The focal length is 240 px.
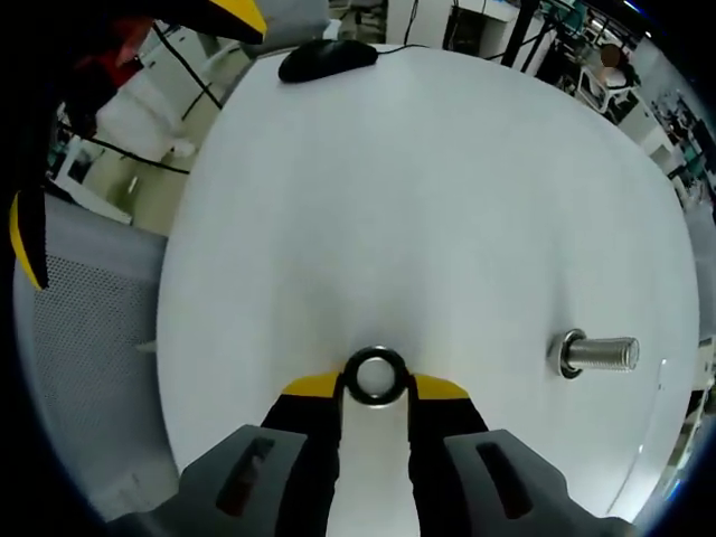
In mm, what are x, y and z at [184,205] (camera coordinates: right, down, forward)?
(-151, -57, 148)

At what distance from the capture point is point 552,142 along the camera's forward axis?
0.161m

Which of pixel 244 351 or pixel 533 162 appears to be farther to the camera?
pixel 533 162

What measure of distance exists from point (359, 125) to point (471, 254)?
12.6cm

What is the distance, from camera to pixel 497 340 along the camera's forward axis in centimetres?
12.2

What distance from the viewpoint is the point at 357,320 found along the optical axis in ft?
0.414

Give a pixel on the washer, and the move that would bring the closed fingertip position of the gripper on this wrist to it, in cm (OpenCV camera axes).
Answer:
[375,375], offset (0.0, -0.8, -0.7)

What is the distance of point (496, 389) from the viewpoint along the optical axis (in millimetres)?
115

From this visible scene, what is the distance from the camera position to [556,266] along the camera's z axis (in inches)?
5.17

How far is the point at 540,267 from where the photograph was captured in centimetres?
13.1

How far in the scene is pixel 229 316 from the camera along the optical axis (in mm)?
127

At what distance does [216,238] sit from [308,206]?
69mm

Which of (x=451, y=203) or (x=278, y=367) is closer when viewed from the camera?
(x=278, y=367)

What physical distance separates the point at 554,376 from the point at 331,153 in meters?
0.221

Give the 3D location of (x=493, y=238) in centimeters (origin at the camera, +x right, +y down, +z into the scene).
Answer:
(8.1, -2.2, 13.6)

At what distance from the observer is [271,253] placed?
0.445ft

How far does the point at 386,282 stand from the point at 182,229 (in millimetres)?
160

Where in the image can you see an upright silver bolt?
(593, 354)

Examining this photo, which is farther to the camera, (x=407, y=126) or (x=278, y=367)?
(x=407, y=126)
